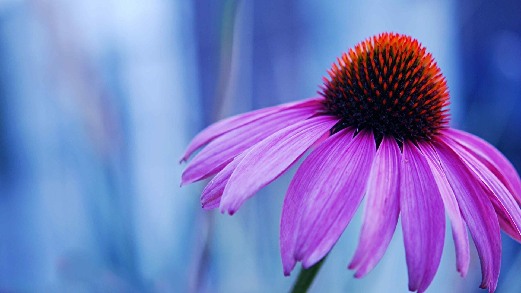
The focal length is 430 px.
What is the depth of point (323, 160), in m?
0.10
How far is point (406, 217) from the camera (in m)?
0.09
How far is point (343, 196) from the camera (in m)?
0.09
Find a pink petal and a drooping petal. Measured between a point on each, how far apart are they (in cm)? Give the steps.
Pink petal: at (420, 218), depth ≈ 9.1 cm
Drooping petal: at (473, 212), depth ≈ 10.5 cm
Offset across the image ≈ 1.8 cm
Depth offset = 10.5 − 9.1 = 1.4 cm
Total distance = √(offset across the image² + depth offset²) = √(1.8² + 1.4²) = 2.3 cm
